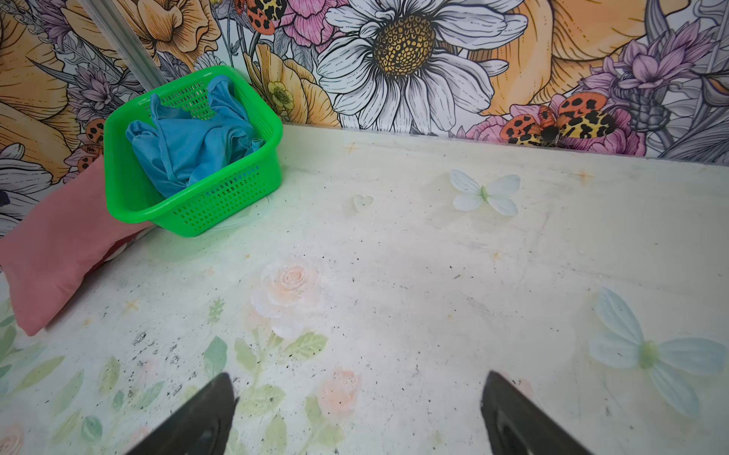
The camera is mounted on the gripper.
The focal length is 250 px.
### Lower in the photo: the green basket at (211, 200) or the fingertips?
the fingertips

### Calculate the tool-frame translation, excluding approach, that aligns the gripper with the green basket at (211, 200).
216 millimetres to the left; 34 millimetres down

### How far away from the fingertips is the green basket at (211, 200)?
378 millimetres

